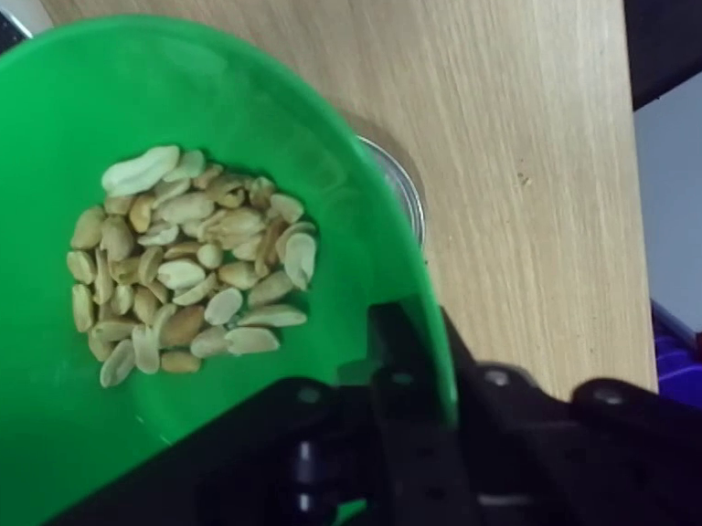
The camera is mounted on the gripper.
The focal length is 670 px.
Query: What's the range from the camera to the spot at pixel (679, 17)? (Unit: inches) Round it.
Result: About 59 in.
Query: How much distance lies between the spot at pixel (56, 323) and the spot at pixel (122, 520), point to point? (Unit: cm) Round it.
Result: About 14 cm.
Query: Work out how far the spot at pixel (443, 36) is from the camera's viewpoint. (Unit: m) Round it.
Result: About 0.35 m.
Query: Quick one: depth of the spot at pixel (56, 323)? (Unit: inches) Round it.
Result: About 8 in.
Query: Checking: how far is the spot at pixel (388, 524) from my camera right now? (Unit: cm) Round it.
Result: About 9 cm.
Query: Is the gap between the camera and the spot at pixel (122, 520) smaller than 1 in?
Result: Nope.
